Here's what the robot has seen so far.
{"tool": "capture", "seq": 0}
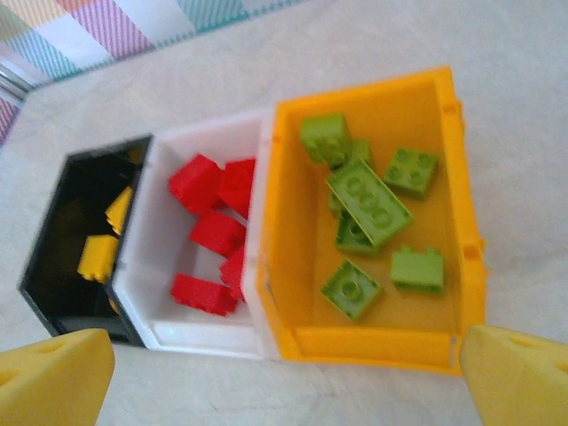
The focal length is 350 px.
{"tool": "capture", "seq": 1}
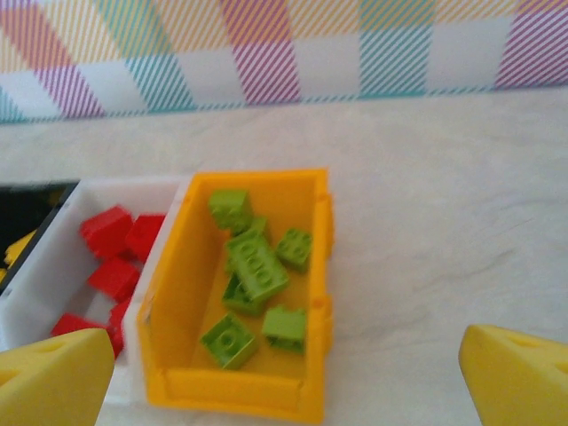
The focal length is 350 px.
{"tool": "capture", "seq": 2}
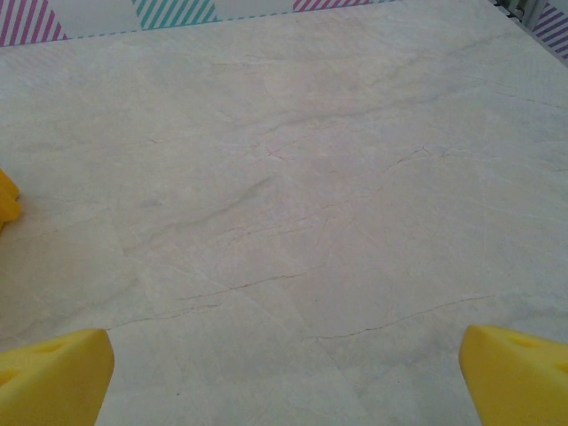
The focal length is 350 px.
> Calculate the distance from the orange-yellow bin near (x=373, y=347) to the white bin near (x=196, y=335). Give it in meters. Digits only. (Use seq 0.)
0.128
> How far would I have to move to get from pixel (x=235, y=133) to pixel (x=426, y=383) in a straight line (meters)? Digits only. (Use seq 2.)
0.190
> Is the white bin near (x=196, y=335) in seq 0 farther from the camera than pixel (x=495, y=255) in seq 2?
yes
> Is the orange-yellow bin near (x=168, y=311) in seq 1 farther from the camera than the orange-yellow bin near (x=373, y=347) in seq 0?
yes
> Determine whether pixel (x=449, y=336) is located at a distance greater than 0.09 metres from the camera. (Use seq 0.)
yes
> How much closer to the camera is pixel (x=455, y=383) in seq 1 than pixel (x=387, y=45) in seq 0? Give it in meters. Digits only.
0.103
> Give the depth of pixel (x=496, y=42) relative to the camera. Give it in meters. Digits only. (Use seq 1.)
0.427
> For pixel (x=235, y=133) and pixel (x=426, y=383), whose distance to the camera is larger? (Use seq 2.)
pixel (x=235, y=133)
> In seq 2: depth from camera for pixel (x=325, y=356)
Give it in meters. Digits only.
0.148
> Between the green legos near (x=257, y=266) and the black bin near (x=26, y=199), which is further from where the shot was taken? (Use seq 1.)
black bin
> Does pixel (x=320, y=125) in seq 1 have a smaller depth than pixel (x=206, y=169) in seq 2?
no
